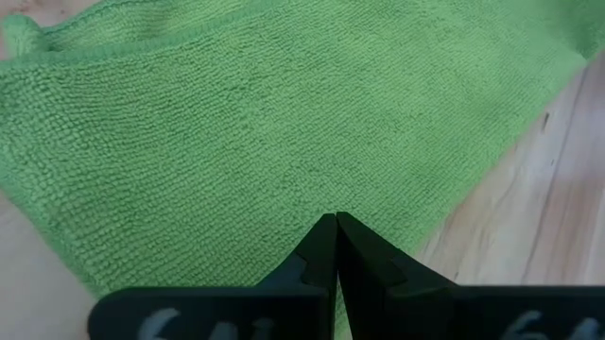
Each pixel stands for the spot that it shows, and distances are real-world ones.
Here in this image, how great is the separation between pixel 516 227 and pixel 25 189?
20.7 cm

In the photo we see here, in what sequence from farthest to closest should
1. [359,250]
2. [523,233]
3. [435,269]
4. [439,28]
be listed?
[439,28] > [523,233] > [435,269] > [359,250]

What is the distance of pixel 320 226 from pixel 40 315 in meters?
0.092

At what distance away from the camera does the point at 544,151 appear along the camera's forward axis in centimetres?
18.1

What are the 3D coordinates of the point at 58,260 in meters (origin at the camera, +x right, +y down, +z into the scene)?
(-0.082, 0.029, 0.100)

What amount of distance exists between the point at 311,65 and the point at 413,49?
65 millimetres

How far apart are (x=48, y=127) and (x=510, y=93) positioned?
0.740 ft

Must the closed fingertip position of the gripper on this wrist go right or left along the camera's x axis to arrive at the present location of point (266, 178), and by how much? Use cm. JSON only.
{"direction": "left", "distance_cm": 2.6}

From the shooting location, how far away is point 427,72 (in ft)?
0.552

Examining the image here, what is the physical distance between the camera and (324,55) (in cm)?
15.1

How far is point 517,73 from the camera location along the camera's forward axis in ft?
0.621

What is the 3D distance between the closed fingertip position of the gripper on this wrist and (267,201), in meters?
0.028

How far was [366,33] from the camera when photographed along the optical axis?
0.538ft

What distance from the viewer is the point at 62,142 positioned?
0.100 m

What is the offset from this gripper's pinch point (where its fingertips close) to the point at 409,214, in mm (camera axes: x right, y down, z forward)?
(36, 0, 26)

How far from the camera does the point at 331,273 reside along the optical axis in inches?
2.52

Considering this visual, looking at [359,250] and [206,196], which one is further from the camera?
[206,196]

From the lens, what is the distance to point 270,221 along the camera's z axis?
11.7 cm

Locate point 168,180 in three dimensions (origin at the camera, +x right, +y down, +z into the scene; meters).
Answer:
(-0.049, 0.003, 0.110)

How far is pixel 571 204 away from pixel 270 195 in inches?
6.85

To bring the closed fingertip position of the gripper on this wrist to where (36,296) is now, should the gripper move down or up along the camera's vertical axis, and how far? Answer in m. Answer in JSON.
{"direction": "down", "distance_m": 0.020}

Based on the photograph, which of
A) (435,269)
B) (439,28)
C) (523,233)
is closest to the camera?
(435,269)

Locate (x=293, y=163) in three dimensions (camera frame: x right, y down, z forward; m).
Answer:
(-0.005, -0.004, 0.128)

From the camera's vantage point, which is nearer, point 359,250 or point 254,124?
point 359,250

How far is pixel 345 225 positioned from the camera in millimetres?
92

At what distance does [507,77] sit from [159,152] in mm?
198

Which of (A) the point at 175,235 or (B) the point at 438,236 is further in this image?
(B) the point at 438,236
